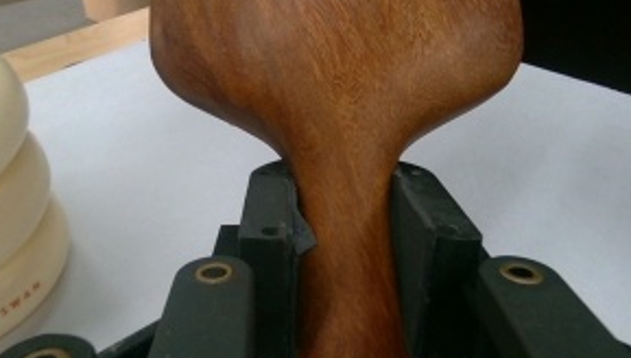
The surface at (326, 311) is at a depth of 8 cm.
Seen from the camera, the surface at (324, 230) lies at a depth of 8 cm.
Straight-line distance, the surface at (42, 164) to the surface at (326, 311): 16 cm.
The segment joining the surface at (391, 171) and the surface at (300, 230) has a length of 2 cm.
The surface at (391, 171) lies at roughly 9 cm from the camera.
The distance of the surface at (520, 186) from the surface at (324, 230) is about 25 cm.
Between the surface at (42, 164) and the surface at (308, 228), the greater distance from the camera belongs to the surface at (42, 164).
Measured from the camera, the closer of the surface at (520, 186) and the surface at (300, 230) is the surface at (300, 230).
